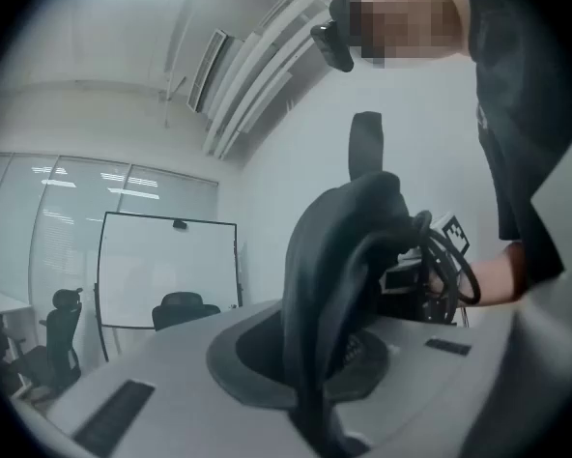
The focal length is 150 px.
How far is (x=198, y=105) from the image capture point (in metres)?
1.19

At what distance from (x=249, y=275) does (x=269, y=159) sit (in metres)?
1.25

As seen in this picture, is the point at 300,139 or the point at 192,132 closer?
the point at 300,139

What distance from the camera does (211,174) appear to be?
1741 millimetres

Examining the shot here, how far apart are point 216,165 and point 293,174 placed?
1.28 m

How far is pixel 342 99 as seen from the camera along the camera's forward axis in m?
0.81

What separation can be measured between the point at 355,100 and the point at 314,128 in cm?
37.1

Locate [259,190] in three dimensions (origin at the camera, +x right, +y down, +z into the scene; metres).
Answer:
(-0.285, -0.406, 1.514)

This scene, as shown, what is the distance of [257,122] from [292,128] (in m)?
1.02

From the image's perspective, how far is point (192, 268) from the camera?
3.679 feet

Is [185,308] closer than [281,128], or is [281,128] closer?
[185,308]

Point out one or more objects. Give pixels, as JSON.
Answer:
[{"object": "bag", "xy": [343, 270]}]

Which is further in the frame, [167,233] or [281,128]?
[281,128]

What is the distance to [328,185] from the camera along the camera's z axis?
0.88 meters

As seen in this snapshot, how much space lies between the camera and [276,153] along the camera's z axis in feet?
4.44

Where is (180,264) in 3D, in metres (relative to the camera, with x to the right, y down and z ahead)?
(-0.892, 0.297, 1.071)

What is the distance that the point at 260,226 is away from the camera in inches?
56.06

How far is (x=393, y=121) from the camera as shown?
0.56 meters
